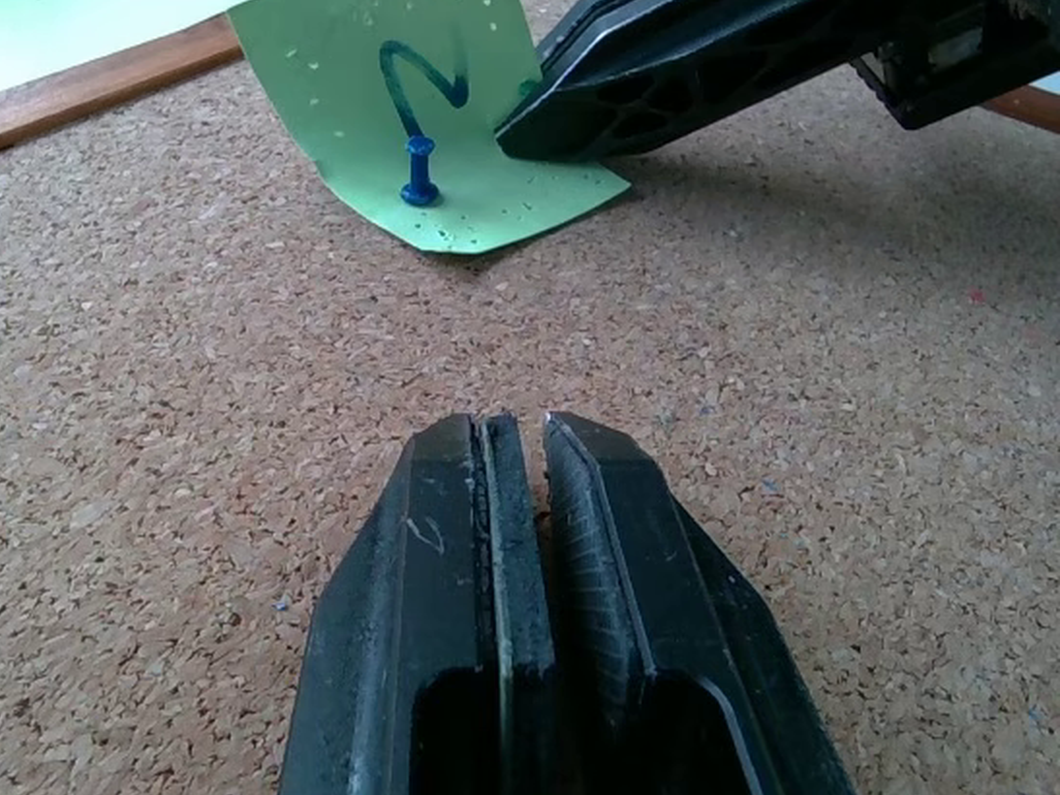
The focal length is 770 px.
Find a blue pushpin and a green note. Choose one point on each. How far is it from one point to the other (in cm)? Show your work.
Blue pushpin: pixel (421, 192), depth ≈ 15.0 cm
Green note: pixel (425, 20), depth ≈ 14.4 cm
Offset across the image ≈ 3.2 cm
Depth offset = 15.0 − 14.4 = 0.6 cm
Distance = √(offset across the image² + depth offset²) = √(3.2² + 0.6²) = 3.3 cm
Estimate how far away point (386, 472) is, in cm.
10.9
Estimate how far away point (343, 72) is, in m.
0.147
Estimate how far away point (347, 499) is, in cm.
10.6
